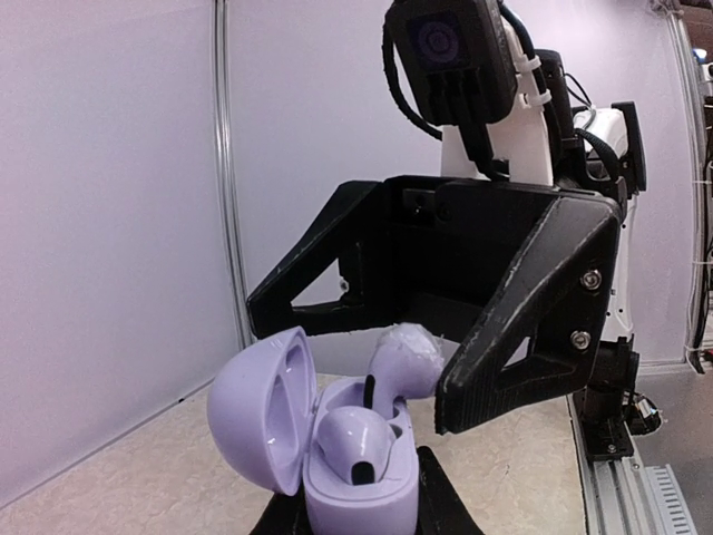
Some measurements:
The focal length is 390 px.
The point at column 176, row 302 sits 0.766 m from the camera.
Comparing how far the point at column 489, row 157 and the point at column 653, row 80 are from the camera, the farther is the point at column 653, row 80.
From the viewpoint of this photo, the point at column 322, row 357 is 0.895 m away.
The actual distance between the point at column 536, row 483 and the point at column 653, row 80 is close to 0.724 m.
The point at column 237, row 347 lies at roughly 0.952 m from the camera.
